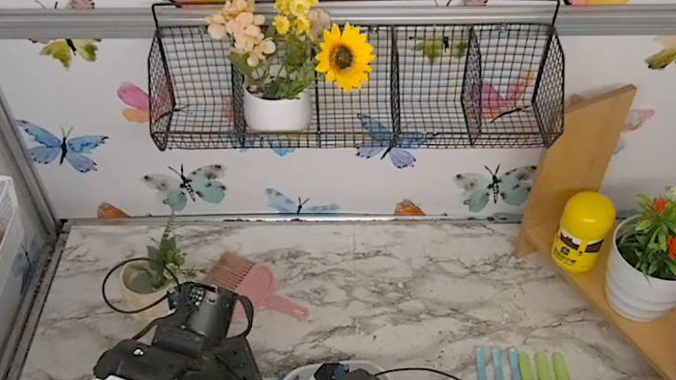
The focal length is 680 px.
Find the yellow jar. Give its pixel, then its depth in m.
(588, 216), 0.995 m
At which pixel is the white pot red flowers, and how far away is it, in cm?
(660, 250), 88.5 cm
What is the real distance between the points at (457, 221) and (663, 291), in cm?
42.3
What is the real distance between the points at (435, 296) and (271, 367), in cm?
29.8
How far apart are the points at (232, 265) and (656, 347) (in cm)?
67.5
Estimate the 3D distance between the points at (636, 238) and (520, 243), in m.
0.25
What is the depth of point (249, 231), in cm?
123.8
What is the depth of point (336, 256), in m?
1.19
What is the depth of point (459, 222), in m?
1.26
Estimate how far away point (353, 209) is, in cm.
127.6
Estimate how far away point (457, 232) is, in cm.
122.6
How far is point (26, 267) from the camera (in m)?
1.22
